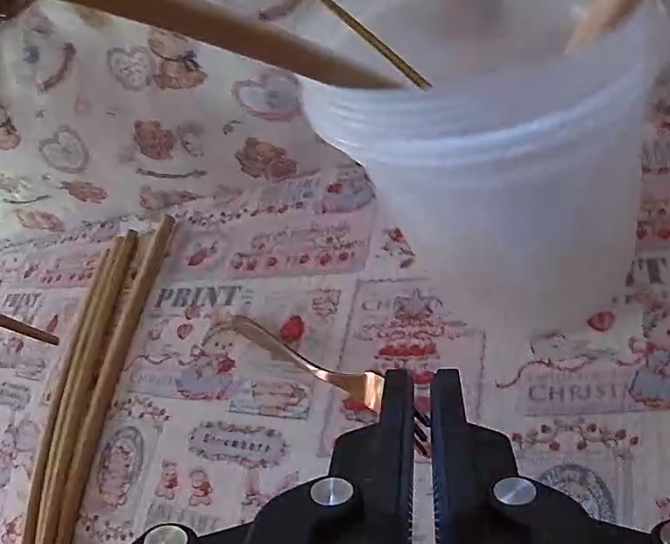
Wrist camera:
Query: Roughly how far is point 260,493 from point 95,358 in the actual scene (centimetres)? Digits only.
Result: 12.5
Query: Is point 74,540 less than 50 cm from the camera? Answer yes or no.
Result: yes
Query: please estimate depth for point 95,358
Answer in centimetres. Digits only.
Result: 25.1
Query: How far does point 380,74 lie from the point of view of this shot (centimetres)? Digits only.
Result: 11.1
